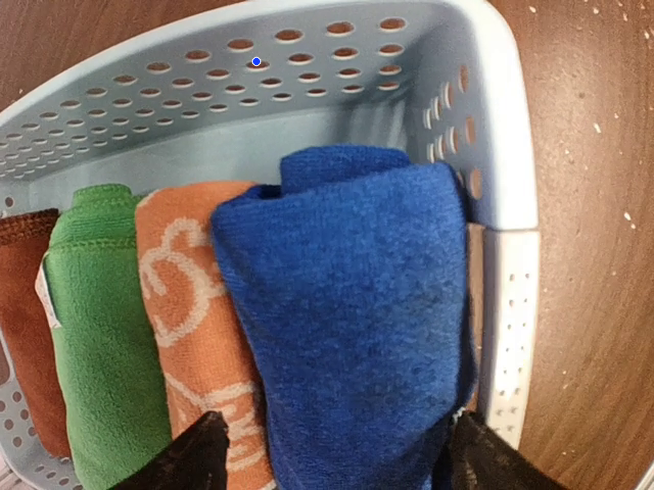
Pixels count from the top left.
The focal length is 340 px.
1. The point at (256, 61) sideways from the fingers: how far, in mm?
My estimate is 28 millimetres to the left.
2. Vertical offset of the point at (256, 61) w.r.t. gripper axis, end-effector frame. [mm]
104 millimetres up in the wrist view.
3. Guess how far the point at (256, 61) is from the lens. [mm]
It's 99 millimetres away.
